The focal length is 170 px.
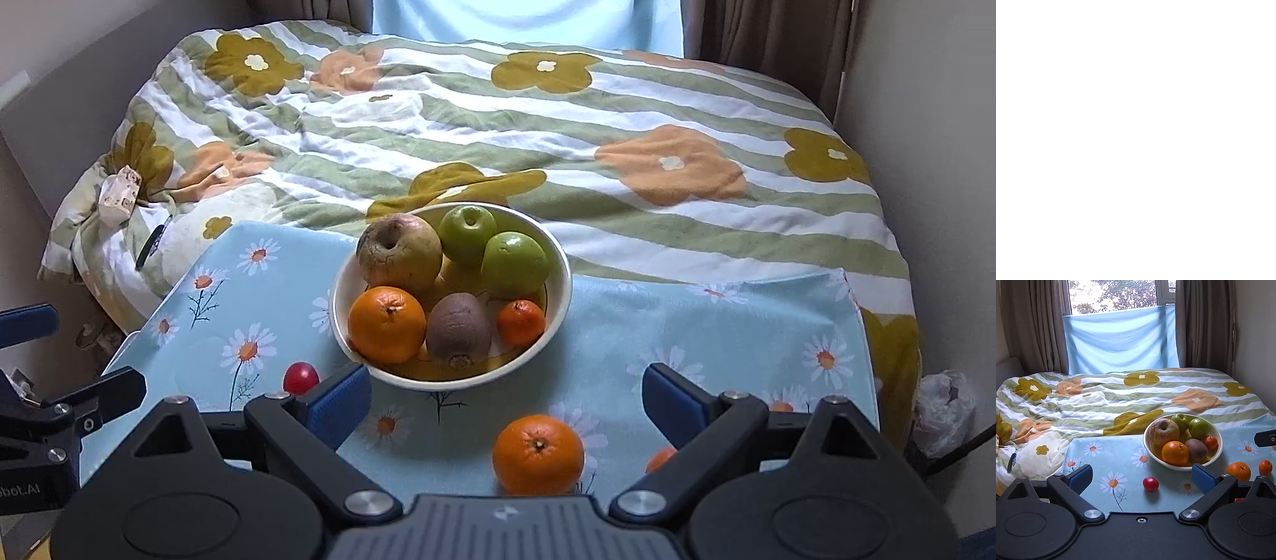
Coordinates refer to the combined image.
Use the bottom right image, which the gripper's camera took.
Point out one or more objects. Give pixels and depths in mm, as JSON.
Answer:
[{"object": "daisy cloth", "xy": [1109, 452], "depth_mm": 423}, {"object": "bowl", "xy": [1184, 467], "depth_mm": 318}]

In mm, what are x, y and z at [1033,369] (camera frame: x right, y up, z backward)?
(-1050, 527, -1408)

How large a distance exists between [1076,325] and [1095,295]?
35.7 centimetres

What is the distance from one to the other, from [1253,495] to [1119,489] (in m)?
0.302

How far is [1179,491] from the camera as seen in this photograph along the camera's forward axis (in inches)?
12.18

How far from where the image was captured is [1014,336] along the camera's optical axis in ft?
3.850

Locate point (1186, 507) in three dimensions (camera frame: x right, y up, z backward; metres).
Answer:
(0.096, -0.168, -0.278)

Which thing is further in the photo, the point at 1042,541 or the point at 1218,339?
the point at 1218,339

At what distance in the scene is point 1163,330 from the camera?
4.721ft

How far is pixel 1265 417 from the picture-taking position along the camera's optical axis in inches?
18.11

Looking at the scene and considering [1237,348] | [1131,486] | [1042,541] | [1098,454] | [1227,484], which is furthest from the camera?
[1237,348]

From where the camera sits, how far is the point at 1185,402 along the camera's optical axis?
0.914m

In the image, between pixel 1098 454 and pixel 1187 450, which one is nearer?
pixel 1187 450

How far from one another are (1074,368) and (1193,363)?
121.7cm

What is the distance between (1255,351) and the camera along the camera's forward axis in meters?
0.959

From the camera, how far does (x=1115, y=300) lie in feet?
4.201

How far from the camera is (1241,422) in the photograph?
0.709 m

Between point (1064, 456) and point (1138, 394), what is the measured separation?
23.01 inches
